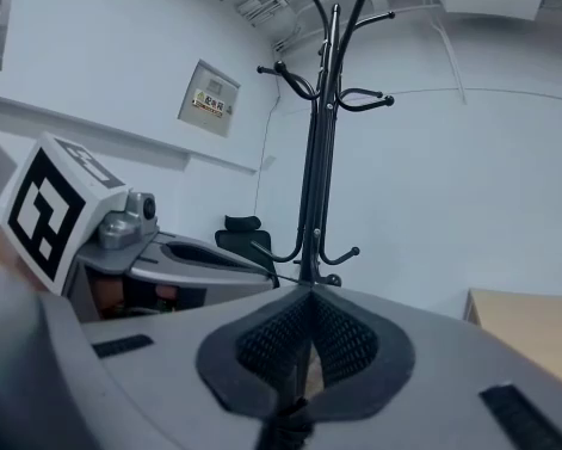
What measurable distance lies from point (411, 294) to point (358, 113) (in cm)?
140.2

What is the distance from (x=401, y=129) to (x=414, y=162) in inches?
10.83

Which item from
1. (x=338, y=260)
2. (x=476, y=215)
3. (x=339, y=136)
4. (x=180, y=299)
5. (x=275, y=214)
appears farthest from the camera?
(x=275, y=214)

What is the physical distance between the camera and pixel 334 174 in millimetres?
1310

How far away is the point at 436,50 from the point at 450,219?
1.380 m

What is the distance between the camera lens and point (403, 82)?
0.916 m

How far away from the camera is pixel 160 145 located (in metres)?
1.156

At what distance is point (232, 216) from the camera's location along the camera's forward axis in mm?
1691

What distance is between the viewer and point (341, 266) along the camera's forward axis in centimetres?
127.8

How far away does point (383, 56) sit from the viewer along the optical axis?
977 mm

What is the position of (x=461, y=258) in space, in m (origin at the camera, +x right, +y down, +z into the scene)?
(1.073, 0.249, 0.771)

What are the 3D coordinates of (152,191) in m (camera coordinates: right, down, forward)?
(-0.964, -0.218, 1.221)

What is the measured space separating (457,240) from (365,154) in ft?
2.837

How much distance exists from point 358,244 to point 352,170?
0.551m

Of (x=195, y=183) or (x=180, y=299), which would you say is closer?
(x=180, y=299)

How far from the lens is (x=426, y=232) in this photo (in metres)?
0.910

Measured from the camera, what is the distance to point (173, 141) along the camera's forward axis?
116.1 centimetres

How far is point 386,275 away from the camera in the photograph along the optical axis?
107.6 centimetres

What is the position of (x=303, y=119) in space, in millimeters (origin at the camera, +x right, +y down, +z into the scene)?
(187, -979, 1499)

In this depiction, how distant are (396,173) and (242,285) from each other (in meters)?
1.257

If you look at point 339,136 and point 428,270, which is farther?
point 339,136

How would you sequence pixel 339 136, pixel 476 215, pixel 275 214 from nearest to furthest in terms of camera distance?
pixel 476 215 < pixel 339 136 < pixel 275 214

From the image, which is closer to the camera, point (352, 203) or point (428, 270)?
point (428, 270)
